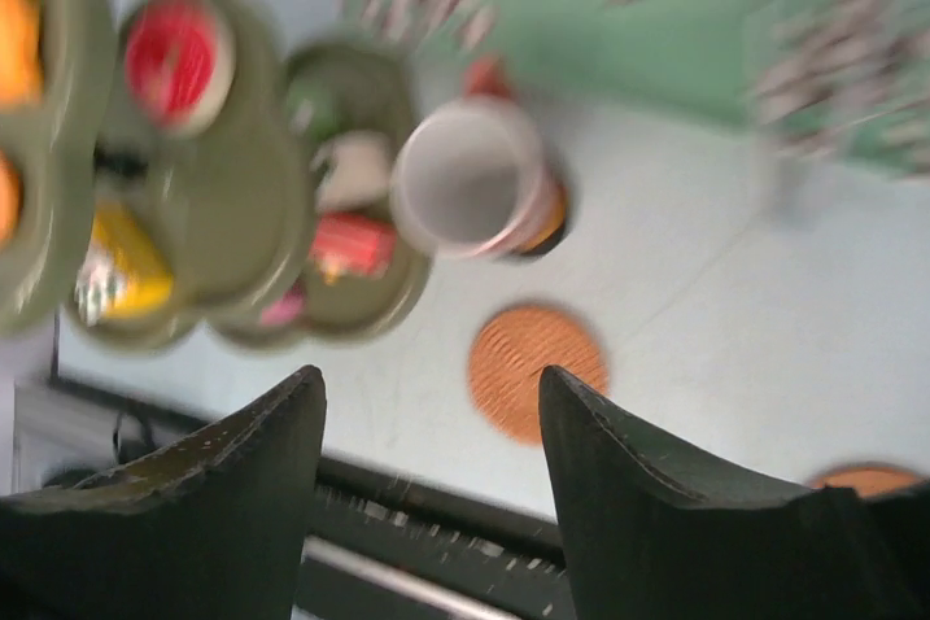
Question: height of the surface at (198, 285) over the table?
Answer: It's 146 mm up.

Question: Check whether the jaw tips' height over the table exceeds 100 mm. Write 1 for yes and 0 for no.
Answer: 1

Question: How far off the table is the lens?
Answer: The camera is at 387 mm.

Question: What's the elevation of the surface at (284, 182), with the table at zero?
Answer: Its height is 142 mm.

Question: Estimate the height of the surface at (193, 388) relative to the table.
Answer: It's 0 mm up.

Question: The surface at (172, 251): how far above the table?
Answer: Its height is 152 mm.

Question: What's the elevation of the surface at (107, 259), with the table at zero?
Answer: It's 175 mm up.

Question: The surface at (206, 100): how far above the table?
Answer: It's 166 mm up.

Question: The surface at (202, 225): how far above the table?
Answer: Its height is 149 mm.

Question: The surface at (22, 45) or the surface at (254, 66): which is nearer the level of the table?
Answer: It's the surface at (254, 66).

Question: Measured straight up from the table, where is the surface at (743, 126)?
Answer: Its height is 0 mm.

